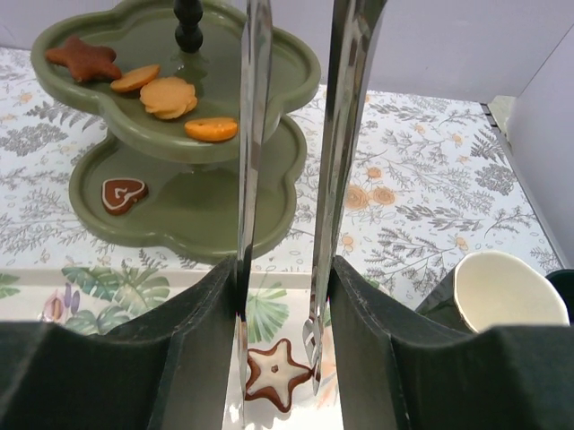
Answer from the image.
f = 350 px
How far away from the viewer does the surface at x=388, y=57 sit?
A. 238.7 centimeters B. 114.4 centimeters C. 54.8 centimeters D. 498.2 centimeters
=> C
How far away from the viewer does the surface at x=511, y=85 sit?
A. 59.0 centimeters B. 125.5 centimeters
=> A
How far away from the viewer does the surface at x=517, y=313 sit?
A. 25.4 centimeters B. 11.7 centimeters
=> A
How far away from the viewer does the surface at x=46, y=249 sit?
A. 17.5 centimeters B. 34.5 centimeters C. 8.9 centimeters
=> B
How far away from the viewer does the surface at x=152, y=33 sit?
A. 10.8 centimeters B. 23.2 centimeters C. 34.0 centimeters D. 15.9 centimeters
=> C
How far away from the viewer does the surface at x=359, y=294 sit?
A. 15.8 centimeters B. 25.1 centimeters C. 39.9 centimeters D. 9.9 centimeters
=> D
